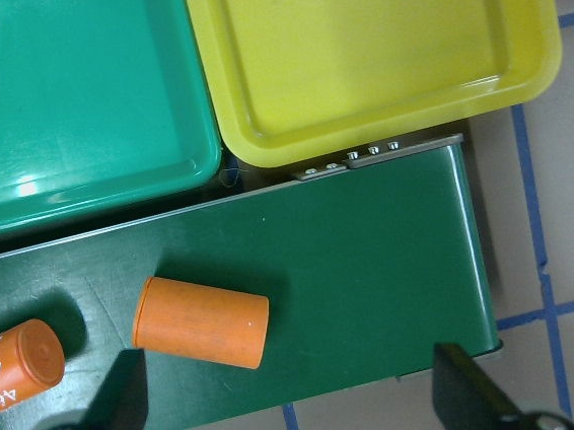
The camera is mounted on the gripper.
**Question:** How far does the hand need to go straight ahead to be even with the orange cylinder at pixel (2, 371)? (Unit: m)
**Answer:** 0.121

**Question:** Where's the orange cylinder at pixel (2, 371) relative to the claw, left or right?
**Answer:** left

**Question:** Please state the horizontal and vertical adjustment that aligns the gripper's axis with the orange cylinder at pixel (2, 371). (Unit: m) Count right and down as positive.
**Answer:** -0.165, 0.070

